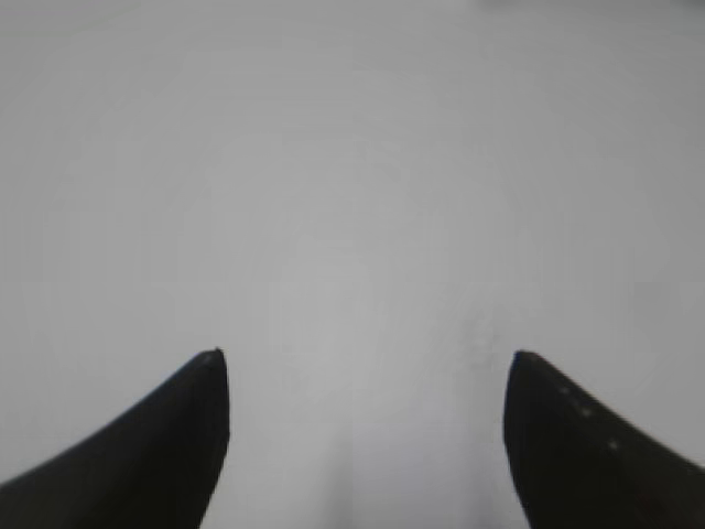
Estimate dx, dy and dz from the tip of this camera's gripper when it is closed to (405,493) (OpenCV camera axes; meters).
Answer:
(0.024, 0.088, 0.144)

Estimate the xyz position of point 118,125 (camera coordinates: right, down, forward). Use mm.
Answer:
(-146, -76, 341)

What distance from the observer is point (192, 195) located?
32.4 cm

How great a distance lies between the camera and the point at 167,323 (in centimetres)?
29.7

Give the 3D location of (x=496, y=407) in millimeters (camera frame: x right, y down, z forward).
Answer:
(73, 81, 276)

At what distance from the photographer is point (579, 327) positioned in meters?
0.290

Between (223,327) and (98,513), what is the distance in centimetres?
23.4

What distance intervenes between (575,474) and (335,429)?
20.3cm

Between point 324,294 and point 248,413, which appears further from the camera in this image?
point 324,294

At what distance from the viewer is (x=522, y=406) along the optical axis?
10.7cm

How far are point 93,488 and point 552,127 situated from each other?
12.78 inches

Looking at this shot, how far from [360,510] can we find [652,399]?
0.515 ft

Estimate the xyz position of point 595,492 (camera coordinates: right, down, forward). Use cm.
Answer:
(3.5, 3.5, 7.8)

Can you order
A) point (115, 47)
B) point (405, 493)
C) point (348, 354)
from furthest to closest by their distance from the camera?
point (115, 47) > point (348, 354) > point (405, 493)

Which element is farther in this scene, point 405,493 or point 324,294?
point 324,294

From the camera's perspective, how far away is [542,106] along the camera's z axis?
33.9 cm

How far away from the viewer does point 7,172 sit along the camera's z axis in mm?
331

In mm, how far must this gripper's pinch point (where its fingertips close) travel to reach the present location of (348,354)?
171

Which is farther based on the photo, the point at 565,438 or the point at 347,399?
the point at 347,399

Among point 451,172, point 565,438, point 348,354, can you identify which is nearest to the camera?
point 565,438

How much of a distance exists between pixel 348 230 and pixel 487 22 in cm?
17.4

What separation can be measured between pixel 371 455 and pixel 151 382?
12.0cm

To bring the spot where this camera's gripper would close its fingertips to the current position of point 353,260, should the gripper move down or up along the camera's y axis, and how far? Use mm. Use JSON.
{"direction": "up", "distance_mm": 24}

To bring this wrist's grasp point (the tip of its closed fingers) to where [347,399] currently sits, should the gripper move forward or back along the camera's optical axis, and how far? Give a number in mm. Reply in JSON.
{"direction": "forward", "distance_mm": 160}

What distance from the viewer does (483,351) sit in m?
0.288

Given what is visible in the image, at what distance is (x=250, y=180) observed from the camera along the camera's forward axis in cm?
32.7

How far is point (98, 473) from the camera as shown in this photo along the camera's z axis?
0.240 ft
